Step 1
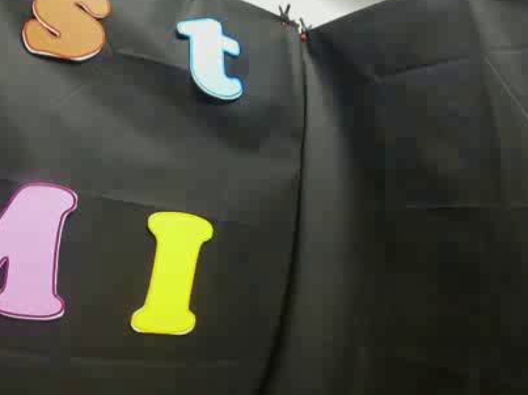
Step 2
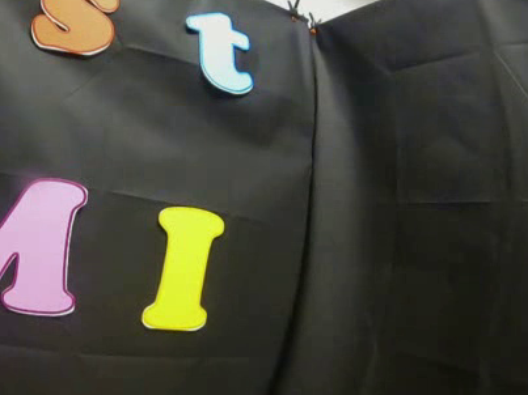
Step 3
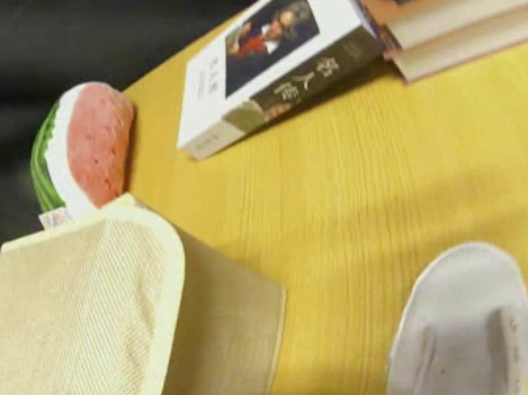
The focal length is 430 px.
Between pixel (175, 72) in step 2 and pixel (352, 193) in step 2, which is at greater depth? pixel (352, 193) in step 2
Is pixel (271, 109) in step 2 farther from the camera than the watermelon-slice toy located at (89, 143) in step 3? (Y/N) Y
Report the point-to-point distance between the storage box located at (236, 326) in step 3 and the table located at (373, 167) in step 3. about 191 mm
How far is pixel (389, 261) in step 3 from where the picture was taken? about 311 mm
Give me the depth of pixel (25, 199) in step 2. about 738 mm
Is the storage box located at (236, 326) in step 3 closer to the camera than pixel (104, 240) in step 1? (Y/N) Y
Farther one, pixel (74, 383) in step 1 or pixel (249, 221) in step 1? pixel (249, 221) in step 1
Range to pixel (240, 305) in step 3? about 272 mm
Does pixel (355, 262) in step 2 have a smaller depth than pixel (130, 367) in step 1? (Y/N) N
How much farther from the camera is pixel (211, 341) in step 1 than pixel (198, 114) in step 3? 486 mm
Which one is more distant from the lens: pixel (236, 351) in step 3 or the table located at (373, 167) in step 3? the table located at (373, 167) in step 3
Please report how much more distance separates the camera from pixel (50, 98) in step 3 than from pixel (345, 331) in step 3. about 497 mm
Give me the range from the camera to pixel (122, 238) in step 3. about 214 mm
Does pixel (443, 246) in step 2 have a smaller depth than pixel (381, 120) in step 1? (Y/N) Y
